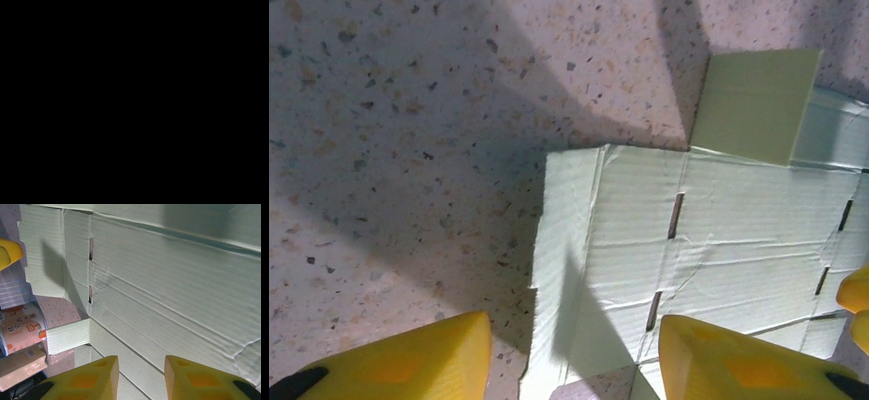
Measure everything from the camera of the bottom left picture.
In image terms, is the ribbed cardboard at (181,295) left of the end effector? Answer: No
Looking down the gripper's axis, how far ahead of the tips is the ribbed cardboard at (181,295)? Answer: Around 2.8 cm forward.
